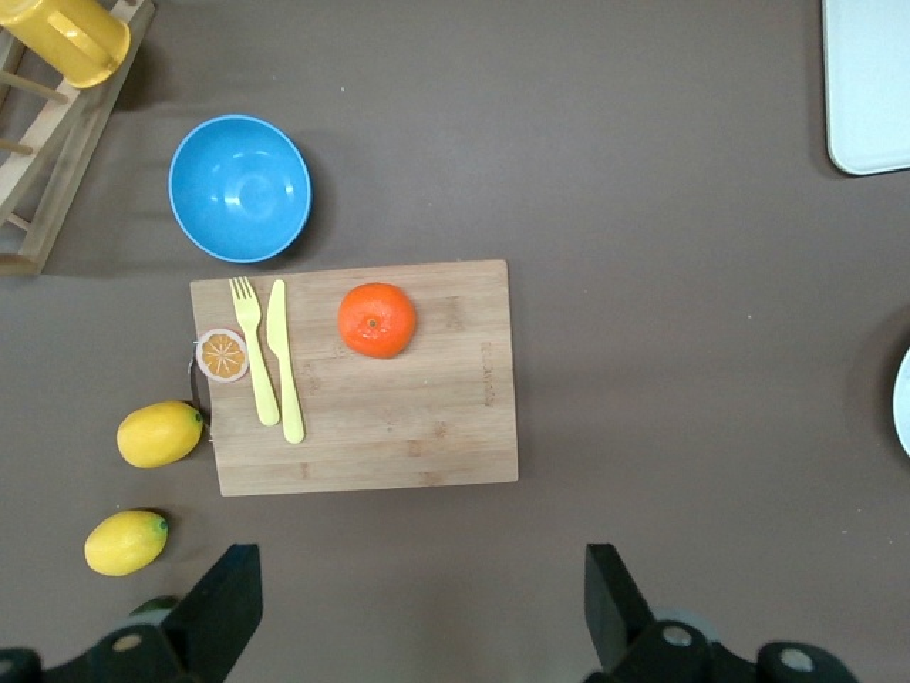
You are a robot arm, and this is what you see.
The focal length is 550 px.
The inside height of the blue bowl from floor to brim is 1.6 in.
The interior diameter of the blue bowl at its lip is 4.9 in.
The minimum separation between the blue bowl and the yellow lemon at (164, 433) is 6.3 in.
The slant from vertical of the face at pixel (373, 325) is 86°.
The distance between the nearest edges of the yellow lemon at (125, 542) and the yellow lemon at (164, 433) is 2.4 in.
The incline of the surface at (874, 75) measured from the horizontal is 0°.
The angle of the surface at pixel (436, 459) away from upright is 90°.
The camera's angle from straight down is 9°.
